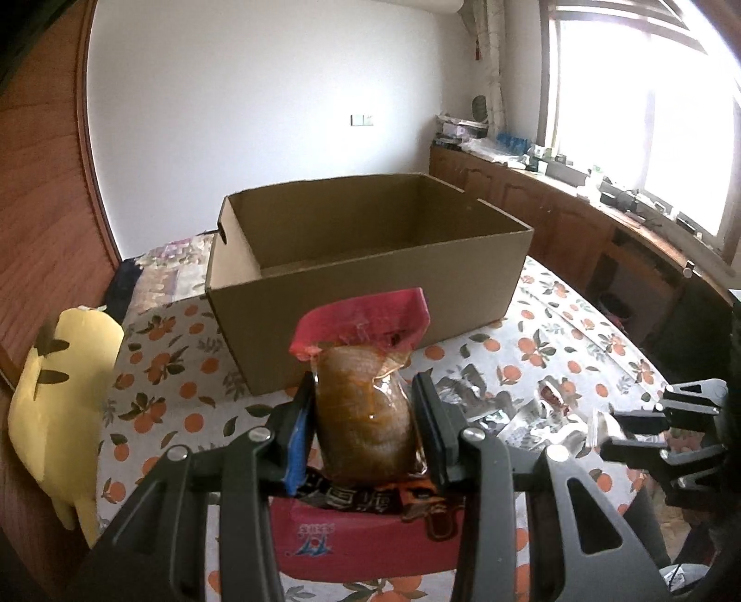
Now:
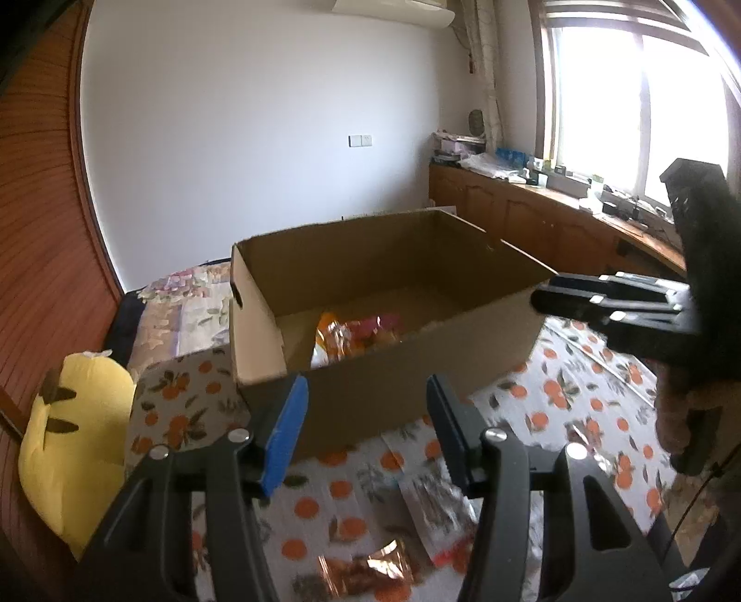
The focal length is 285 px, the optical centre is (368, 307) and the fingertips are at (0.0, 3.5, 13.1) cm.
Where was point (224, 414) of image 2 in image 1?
[203, 351]
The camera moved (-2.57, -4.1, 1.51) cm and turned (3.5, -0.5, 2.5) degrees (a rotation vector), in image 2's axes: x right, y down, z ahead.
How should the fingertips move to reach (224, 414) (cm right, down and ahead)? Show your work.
In image 1: (203, 351)
Lens distortion: too large to triangulate
Estimated depth ≈ 26.3 cm
Right of the camera ≈ -15.5 cm
Down from the camera ≈ 11.5 cm
From the fingertips = (right, down, depth) − fingertips = (-15.5, 11.5, 26.3) − (0.0, 3.5, 13.1) = (-15.5, 8.0, 13.2) cm
Between the fingers? no
